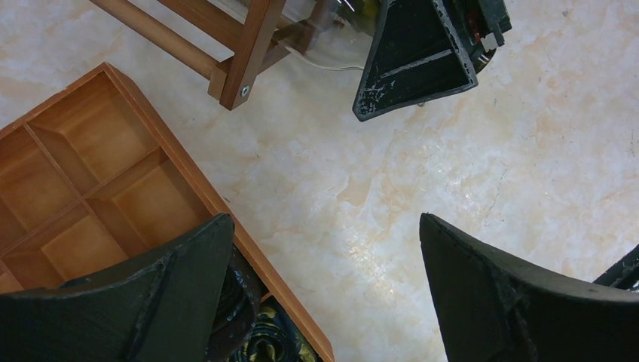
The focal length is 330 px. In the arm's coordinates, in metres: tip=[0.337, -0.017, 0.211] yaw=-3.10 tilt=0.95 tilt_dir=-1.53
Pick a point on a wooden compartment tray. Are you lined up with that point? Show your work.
Wooden compartment tray: pixel (107, 191)
Spot straight below the gripper: (323, 214)
Offset right in the picture ≈ -0.203 m
Offset up in the picture ≈ 0.020 m
Picture right, in the arm's axes = (cos(yaw), sin(yaw)) = (cos(-3.10), sin(-3.10)) = (-0.999, -0.042)
Picture up, in the arm's axes = (-sin(yaw), cos(yaw)) = (0.042, -0.999)
Move = offset right · picture right + offset up · picture up = -0.203 · (-0.999, -0.042) + 0.020 · (0.042, -0.999) = (0.204, -0.011) m
New position = tip + move = (0.337, -0.017) + (0.204, -0.011) = (0.541, -0.028) m
Length of the move = √(0.204² + (-0.011)²) = 0.204 m
Lined up (within 0.02 m)? 0.204 ≥ 0.02, so no
